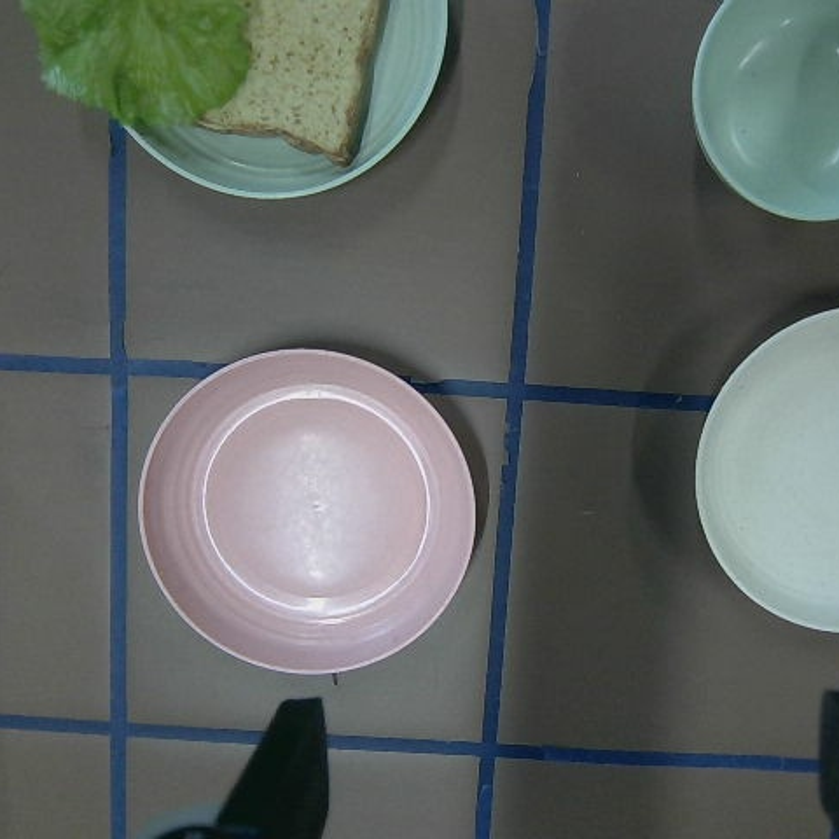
Query: would the pink plate be more than 90mm across
Write 1 for yes and 0 for no.
Result: 1
Query: How far into the scene is the pink plate, counting from the camera (mm)?
Result: Along the camera's viewing axis, the pink plate is 513mm out.
